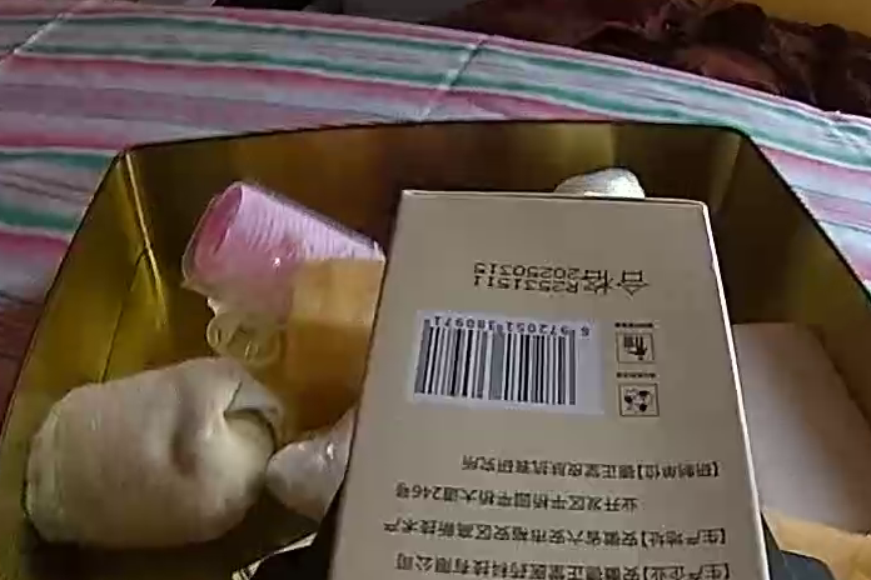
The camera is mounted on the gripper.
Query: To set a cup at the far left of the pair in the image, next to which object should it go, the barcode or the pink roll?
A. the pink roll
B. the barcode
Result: A
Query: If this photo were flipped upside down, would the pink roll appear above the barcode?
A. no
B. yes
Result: A
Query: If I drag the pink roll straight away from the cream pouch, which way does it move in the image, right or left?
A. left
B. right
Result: B
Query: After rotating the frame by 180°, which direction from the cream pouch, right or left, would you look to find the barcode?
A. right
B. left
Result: B
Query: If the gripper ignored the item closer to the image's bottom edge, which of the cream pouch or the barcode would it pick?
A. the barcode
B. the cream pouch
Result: A
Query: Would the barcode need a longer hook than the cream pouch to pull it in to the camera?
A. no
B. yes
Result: A
